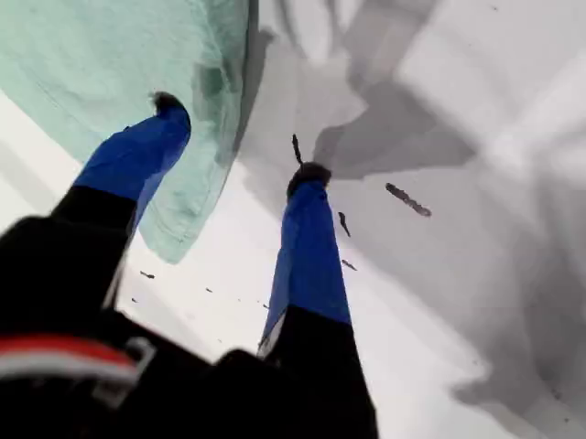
Of point 524,288 and point 417,339, the one in front from the camera's view is point 524,288.
Point 493,87 sits 13.0 centimeters from the camera.
The camera is separated from point 340,182 by 17.6 centimeters.
Of the two, point 531,364 and point 513,85, the one nearest the camera is point 513,85.
Point 339,210 sits 18.2 centimeters from the camera.
